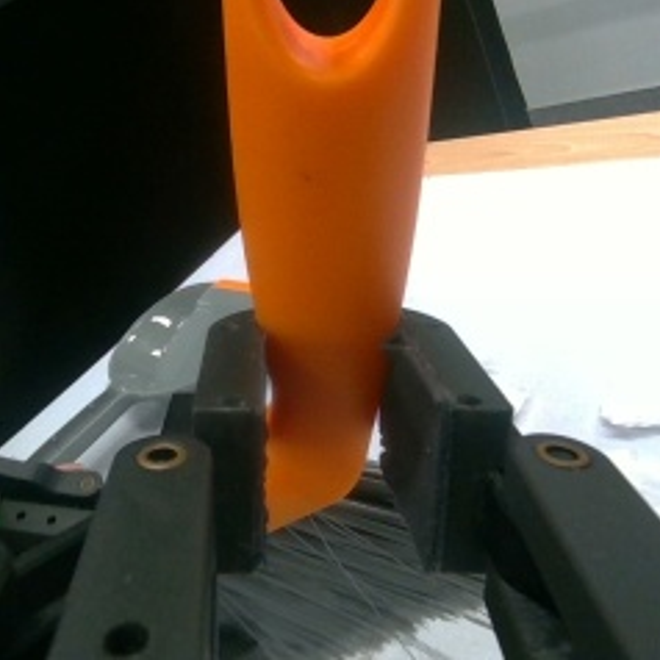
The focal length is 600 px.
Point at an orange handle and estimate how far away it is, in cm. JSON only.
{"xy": [331, 92], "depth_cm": 7.7}
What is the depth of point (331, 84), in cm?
7.6
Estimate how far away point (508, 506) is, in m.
0.071
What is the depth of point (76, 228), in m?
0.895
